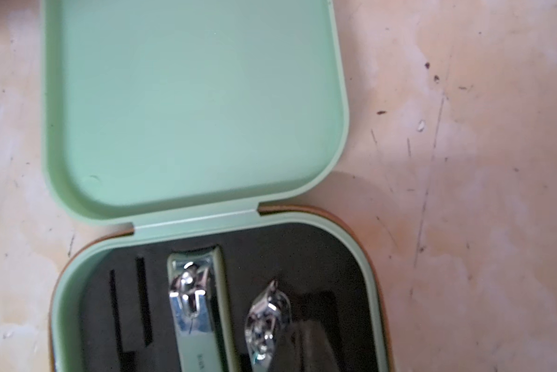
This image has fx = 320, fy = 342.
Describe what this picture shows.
An open mint green case with a dark insert holding shiny metal nail clippers lies on a pale, marked surface.
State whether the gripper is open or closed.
No gripper is visible.
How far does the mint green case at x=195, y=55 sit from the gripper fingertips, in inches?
4.2 inches
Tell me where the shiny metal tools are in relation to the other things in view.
The shiny metal tools are in the dark insert of the green case.
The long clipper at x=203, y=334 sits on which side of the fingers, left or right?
Left
